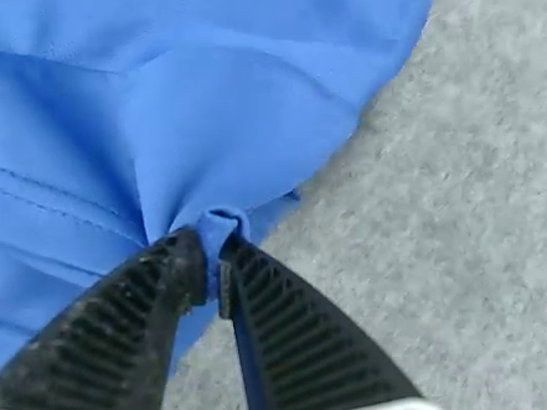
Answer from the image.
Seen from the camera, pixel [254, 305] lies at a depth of 109 millimeters.
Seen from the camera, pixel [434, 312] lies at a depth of 263 millimeters.
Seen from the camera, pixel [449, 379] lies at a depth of 274 millimeters.
